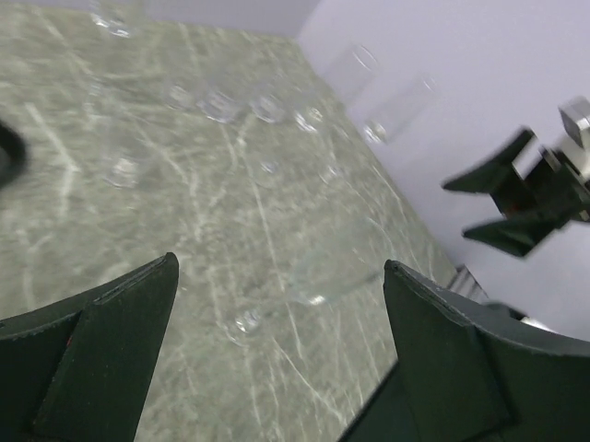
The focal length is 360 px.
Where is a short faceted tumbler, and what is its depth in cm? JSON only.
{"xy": [398, 112], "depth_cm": 82.4}
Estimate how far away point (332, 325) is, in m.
0.525
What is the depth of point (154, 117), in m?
0.520
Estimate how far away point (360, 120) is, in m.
0.884
